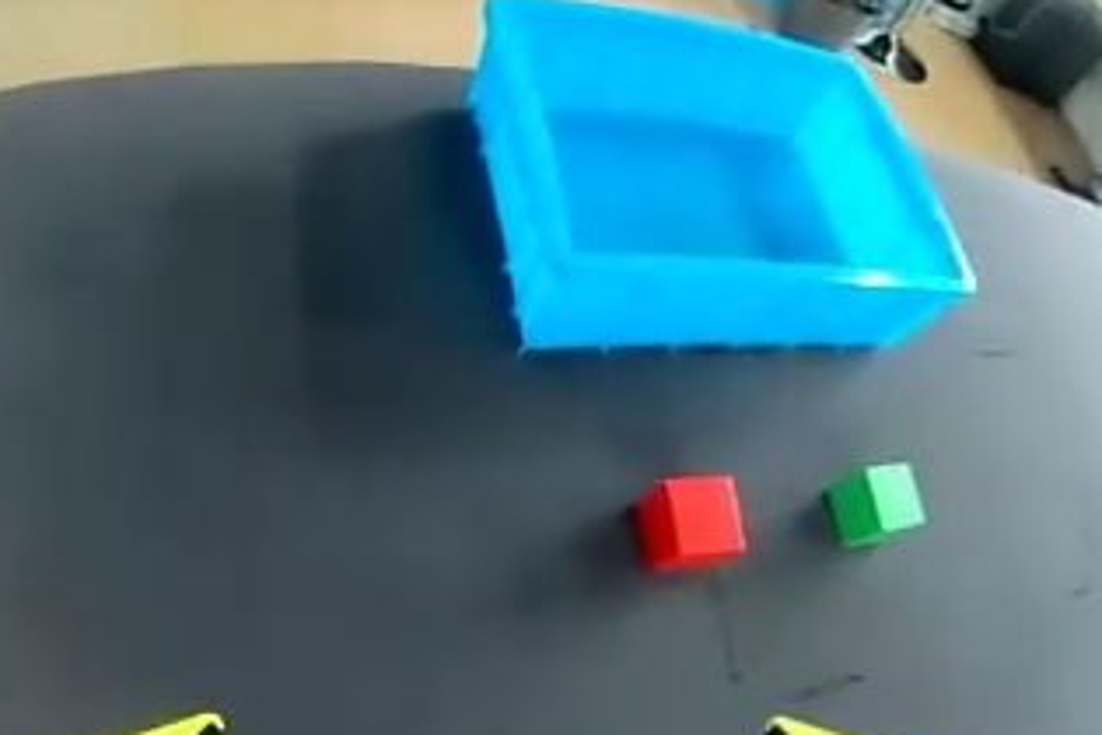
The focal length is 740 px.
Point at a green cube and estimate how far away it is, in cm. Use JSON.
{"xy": [872, 505], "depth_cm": 29.2}
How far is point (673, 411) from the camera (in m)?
0.32
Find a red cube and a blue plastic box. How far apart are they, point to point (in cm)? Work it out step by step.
Red cube: pixel (687, 523), depth ≈ 26.9 cm
Blue plastic box: pixel (711, 183), depth ≈ 37.3 cm
Difference in the image plane ≈ 18.3 cm
Depth difference = 37.3 - 26.9 = 10.4 cm
Distance = sqrt(difference in the image plane^2 + depth difference^2) = sqrt(18.3^2 + 10.4^2) = 21.0 cm
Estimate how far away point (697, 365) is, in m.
0.33
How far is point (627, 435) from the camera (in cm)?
30.9
